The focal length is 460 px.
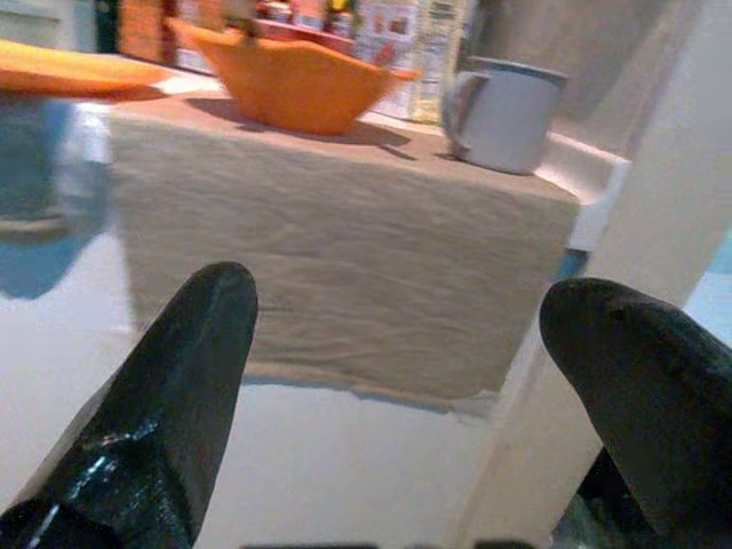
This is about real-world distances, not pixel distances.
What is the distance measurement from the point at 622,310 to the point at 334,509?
0.49 metres

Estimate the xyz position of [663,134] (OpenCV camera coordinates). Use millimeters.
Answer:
(203, -90, 308)

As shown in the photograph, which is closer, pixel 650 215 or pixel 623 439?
pixel 623 439

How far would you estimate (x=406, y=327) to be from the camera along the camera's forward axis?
380 millimetres

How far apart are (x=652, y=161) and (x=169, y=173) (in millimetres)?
332

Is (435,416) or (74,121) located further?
(435,416)

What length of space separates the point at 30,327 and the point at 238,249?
0.21 m

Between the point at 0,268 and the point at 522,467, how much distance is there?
497 mm

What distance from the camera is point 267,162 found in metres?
0.32

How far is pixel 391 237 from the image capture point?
13.37 inches

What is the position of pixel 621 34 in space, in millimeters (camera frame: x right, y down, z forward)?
(212, -191, 376)

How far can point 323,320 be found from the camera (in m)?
0.38

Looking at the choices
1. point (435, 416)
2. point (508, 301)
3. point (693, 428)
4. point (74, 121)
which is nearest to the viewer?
point (693, 428)

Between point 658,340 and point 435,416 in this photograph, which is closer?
point 658,340

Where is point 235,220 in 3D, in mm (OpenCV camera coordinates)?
(-93, -34, 333)

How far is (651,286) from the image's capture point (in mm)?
357

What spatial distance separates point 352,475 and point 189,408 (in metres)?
0.45

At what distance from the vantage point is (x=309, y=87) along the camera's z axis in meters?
0.32

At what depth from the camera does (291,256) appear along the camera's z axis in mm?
348

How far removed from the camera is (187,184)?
32.1 cm

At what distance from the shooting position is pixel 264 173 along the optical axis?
1.042ft

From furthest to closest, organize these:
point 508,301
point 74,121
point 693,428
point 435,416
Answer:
point 435,416
point 508,301
point 74,121
point 693,428
